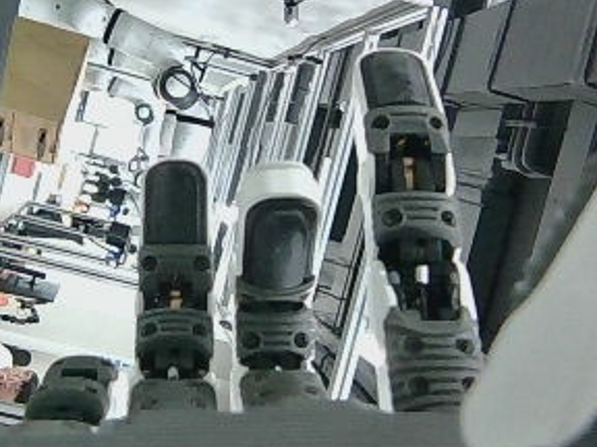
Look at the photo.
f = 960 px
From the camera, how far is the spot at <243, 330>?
0.225 m
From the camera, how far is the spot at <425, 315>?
0.191 m
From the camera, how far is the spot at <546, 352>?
0.101 m
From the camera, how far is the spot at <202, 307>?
0.218 m
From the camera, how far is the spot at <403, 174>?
0.201 m
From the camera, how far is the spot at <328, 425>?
0.118 m
